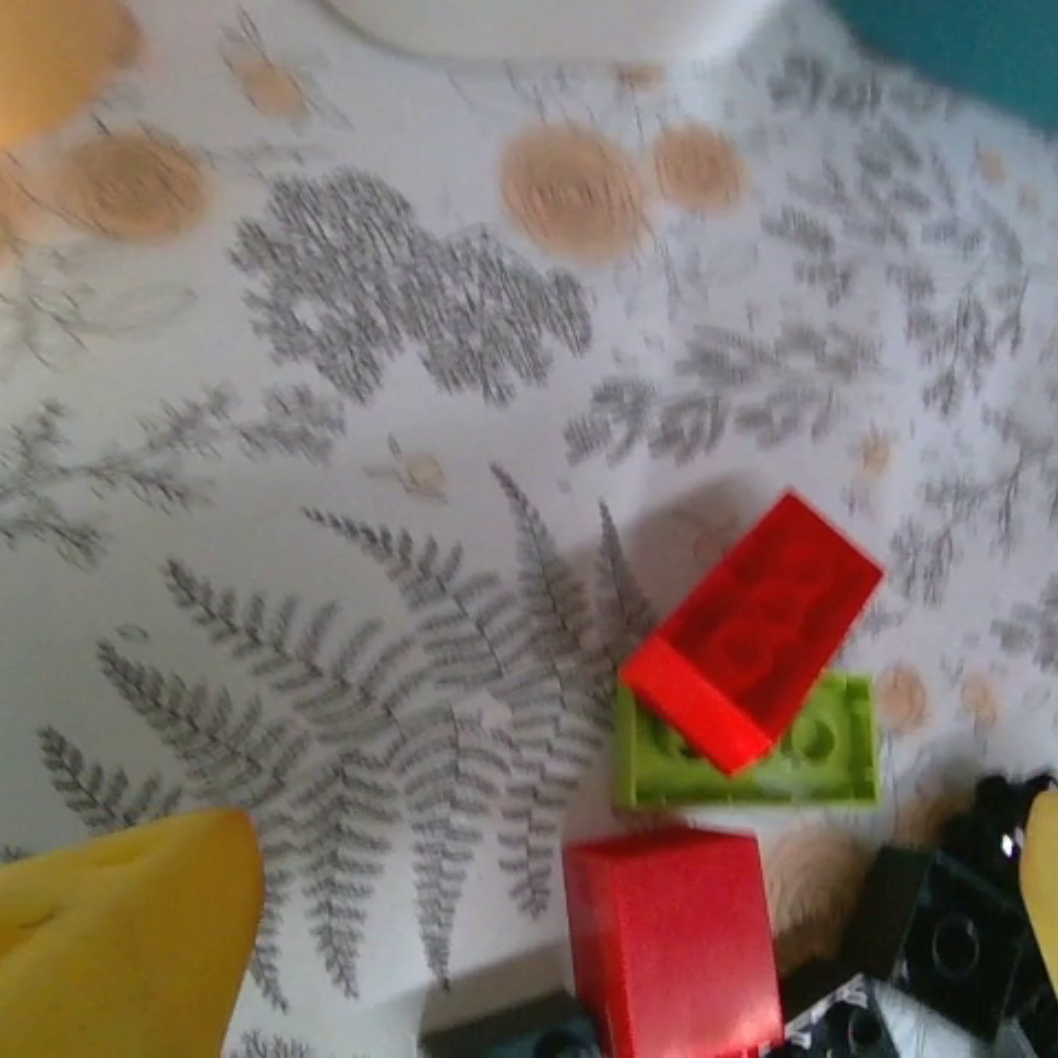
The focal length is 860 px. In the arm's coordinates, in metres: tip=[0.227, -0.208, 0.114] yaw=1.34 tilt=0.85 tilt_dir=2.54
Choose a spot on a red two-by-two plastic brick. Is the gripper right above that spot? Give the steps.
Red two-by-two plastic brick: at (732, 662)
Going straight down, the gripper lands at: (460, 834)
Error right in the picture ~ 0.045 m
Error up in the picture ~ 0.033 m
Picture right, in the arm's axes = (cos(yaw), sin(yaw)) = (cos(1.34), sin(1.34)) = (0.229, 0.973)
Picture up, in the arm's axes = (-sin(yaw), cos(yaw)) = (-0.973, 0.229)
Move = error right * picture right + error up * picture up = 0.045 * (0.229, 0.973) + 0.033 * (-0.973, 0.229) = (-0.022, 0.051) m
Goal = tip + move = (0.227, -0.208) + (-0.022, 0.051) = (0.205, -0.157) m
Distance to move = sqrt((-0.022)**2 + 0.051**2) = 0.056 m
Lined up (within 0.02 m)? 0.056 >= 0.02, so no
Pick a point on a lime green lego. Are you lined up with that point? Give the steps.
Lime green lego: at (821, 761)
Going straight down, the gripper lands at: (460, 834)
Error right in the picture ~ 0.081 m
Error up in the picture ~ 0.015 m
Picture right, in the arm's axes = (cos(yaw), sin(yaw)) = (cos(1.34), sin(1.34)) = (0.229, 0.973)
Picture up, in the arm's axes = (-sin(yaw), cos(yaw)) = (-0.973, 0.229)
Move = error right * picture right + error up * picture up = 0.081 * (0.229, 0.973) + 0.015 * (-0.973, 0.229) = (0.004, 0.082) m
Goal = tip + move = (0.227, -0.208) + (0.004, 0.082) = (0.231, -0.126) m
Distance to move = sqrt(0.004**2 + 0.082**2) = 0.082 m
Lined up (within 0.02 m)? 0.082 >= 0.02, so no
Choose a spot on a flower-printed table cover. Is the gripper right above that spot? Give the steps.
Flower-printed table cover: at (360, 375)
Going straight down, the gripper lands at: (460, 834)
Error right in the picture ~ -0.030 m
Error up in the picture ~ 0.101 m
Picture right, in the arm's axes = (cos(yaw), sin(yaw)) = (cos(1.34), sin(1.34)) = (0.229, 0.973)
Picture up, in the arm's axes = (-sin(yaw), cos(yaw)) = (-0.973, 0.229)
Move = error right * picture right + error up * picture up = -0.030 * (0.229, 0.973) + 0.101 * (-0.973, 0.229) = (-0.105, -0.006) m
Goal = tip + move = (0.227, -0.208) + (-0.105, -0.006) = (0.122, -0.214) m
Distance to move = sqrt((-0.105)**2 + (-0.006)**2) = 0.105 m
Lined up (within 0.02 m)? 0.105 >= 0.02, so no
